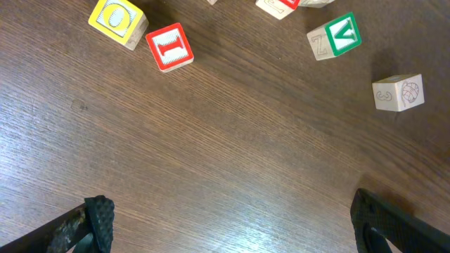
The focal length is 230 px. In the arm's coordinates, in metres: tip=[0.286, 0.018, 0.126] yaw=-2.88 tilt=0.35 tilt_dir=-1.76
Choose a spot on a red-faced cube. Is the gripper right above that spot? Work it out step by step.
Red-faced cube: pixel (167, 42)
Spot straight below the gripper: (202, 140)
Error right in the image ≈ -0.030 m
Error up in the image ≈ 0.087 m
Image right, in the arm's axes = (cos(yaw), sin(yaw)) = (cos(-2.88), sin(-2.88)) = (-0.966, -0.259)
Image up, in the arm's axes = (-sin(yaw), cos(yaw)) = (0.259, -0.966)
Move = error right × image right + error up × image up = -0.030 × (-0.966, -0.259) + 0.087 × (0.259, -0.966) = (0.052, -0.076) m
Target = tip + move = (0.286, 0.018) + (0.052, -0.076) = (0.338, -0.058) m
Length of the move = √(0.052² + (-0.076)²) = 0.092 m
Lined up (within 0.02 m)? 0.092 ≥ 0.02, so no
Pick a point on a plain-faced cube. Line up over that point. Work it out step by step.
Plain-faced cube: pixel (399, 90)
Spot straight below the gripper: (202, 140)
Error right in the image ≈ 0.191 m
Error up in the image ≈ 0.052 m
Image right, in the arm's axes = (cos(yaw), sin(yaw)) = (cos(-2.88), sin(-2.88)) = (-0.966, -0.259)
Image up, in the arm's axes = (-sin(yaw), cos(yaw)) = (0.259, -0.966)
Move = error right × image right + error up × image up = 0.191 × (-0.966, -0.259) + 0.052 × (0.259, -0.966) = (-0.171, -0.100) m
Target = tip + move = (0.286, 0.018) + (-0.171, -0.100) = (0.115, -0.082) m
Length of the move = √((-0.171)² + (-0.100)²) = 0.198 m
Already lined up (within 0.02 m)? 0.198 ≥ 0.02, so no
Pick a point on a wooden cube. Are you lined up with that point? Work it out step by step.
Wooden cube: pixel (117, 18)
Spot straight below the gripper: (202, 140)
Error right in the image ≈ -0.067 m
Error up in the image ≈ 0.103 m
Image right, in the arm's axes = (cos(yaw), sin(yaw)) = (cos(-2.88), sin(-2.88)) = (-0.966, -0.259)
Image up, in the arm's axes = (-sin(yaw), cos(yaw)) = (0.259, -0.966)
Move = error right × image right + error up × image up = -0.067 × (-0.966, -0.259) + 0.103 × (0.259, -0.966) = (0.091, -0.082) m
Target = tip + move = (0.286, 0.018) + (0.091, -0.082) = (0.377, -0.064) m
Length of the move = √(0.091² + (-0.082)²) = 0.122 m
Lined up (within 0.02 m)? 0.122 ≥ 0.02, so no
